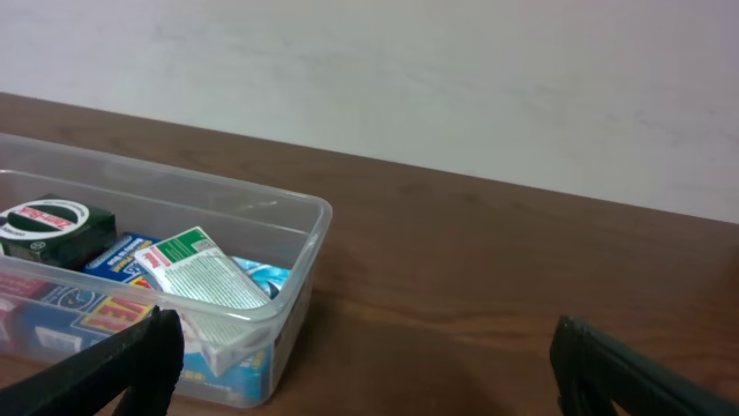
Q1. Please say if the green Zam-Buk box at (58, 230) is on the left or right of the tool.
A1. left

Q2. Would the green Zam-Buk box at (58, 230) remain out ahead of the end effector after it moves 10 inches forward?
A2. no

